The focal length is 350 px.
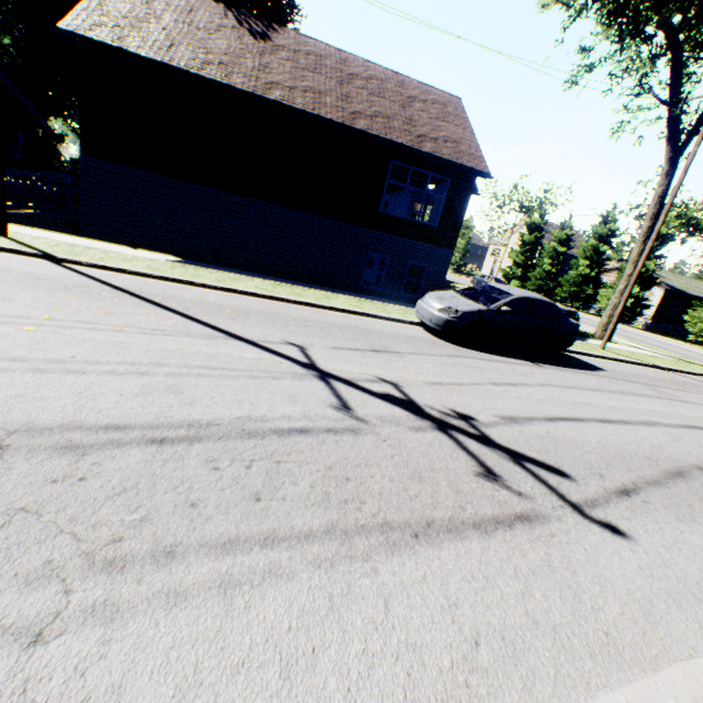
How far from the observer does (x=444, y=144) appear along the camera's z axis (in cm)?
1562

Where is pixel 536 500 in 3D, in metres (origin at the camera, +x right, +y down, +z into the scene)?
(1.79, 1.44, 3.39)

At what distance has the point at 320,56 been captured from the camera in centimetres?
1605

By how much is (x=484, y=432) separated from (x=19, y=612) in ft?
14.4

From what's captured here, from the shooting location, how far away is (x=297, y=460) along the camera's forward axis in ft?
10.1

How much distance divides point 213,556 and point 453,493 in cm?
206

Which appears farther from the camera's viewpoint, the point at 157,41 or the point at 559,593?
the point at 157,41

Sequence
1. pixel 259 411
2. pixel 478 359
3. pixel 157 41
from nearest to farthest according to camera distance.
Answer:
pixel 259 411 < pixel 478 359 < pixel 157 41

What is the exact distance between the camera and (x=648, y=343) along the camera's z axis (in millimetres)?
22594

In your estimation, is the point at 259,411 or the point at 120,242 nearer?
the point at 259,411

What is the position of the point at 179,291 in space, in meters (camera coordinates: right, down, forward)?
(-3.79, -1.32, 7.75)

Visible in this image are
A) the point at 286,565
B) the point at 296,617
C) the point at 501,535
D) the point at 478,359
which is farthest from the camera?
the point at 478,359

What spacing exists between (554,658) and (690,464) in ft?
16.2

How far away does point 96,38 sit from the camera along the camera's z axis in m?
11.2

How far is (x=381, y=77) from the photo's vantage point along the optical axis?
1714cm

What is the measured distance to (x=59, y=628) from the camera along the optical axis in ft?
5.14

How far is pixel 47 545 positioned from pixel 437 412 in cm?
403

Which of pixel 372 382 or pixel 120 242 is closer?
pixel 372 382

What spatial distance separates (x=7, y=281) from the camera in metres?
5.75

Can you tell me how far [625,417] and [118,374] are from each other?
26.6ft

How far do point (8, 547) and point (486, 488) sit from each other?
347 centimetres

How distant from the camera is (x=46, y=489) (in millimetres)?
2225

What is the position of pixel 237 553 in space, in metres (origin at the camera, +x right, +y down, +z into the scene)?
(-0.68, 1.21, 2.11)
